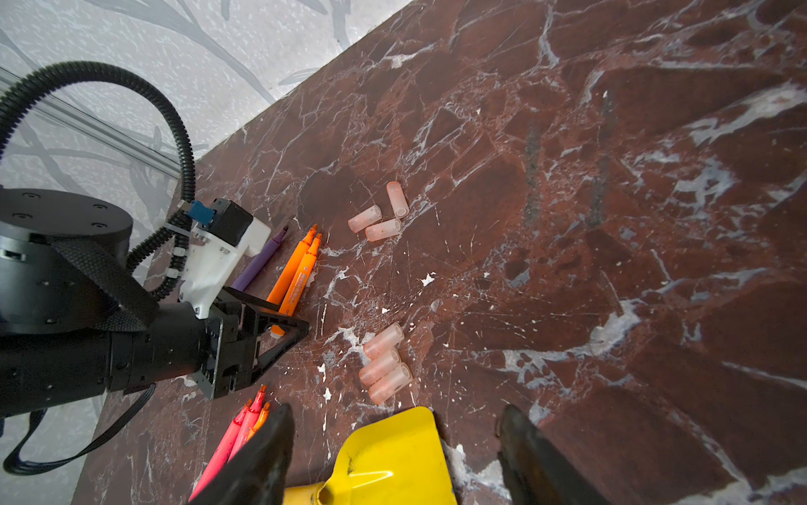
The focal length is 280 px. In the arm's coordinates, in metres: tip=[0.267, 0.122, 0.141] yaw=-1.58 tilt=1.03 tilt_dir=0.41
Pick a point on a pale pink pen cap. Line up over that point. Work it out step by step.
Pale pink pen cap: pixel (393, 186)
Spot straight below the gripper: (497, 404)
Offset right in the picture ≈ -0.073 m
Offset up in the picture ≈ 0.190 m
Picture right, in the arm's axes = (cos(yaw), sin(yaw)) = (cos(-1.58), sin(-1.58)) = (-0.009, -1.000)
Picture up, in the arm's axes = (-sin(yaw), cos(yaw)) = (1.000, -0.009)
Move = offset right · picture right + offset up · picture up = -0.073 · (-0.009, -1.000) + 0.190 · (1.000, -0.009) = (0.191, 0.071) m
Target = tip + move = (0.267, 0.122) + (0.191, 0.071) = (0.458, 0.193) m
Distance to move = √(0.191² + 0.071²) = 0.204 m
Lined up before the move (within 0.02 m)? 0.204 ≥ 0.02, so no
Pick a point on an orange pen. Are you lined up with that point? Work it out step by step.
Orange pen: pixel (281, 286)
Spot straight below the gripper: (497, 404)
Offset right in the picture ≈ -0.236 m
Offset up in the picture ≈ 0.119 m
Picture right, in the arm's axes = (cos(yaw), sin(yaw)) = (cos(-1.58), sin(-1.58)) = (-0.009, -1.000)
Picture up, in the arm's axes = (-sin(yaw), cos(yaw)) = (1.000, -0.009)
Move = offset right · picture right + offset up · picture up = -0.236 · (-0.009, -1.000) + 0.119 · (1.000, -0.009) = (0.121, 0.235) m
Target = tip + move = (0.267, 0.122) + (0.121, 0.235) = (0.388, 0.357) m
Distance to move = √(0.121² + 0.235²) = 0.264 m
Lined up (within 0.02 m)? 0.264 ≥ 0.02, so no
